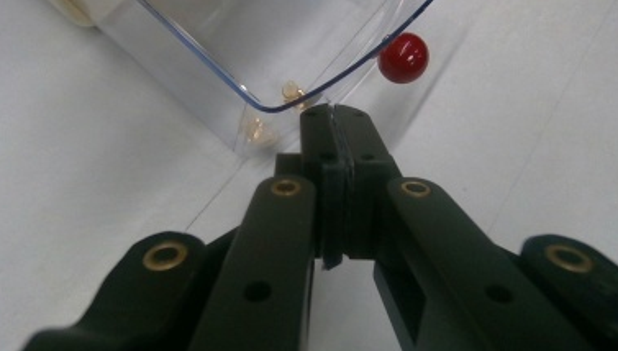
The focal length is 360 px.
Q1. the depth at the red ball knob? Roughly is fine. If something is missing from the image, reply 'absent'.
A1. 12 cm

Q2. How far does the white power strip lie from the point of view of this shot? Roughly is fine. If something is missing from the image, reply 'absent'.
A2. absent

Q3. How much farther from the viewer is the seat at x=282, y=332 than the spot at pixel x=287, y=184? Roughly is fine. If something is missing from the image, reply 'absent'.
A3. absent

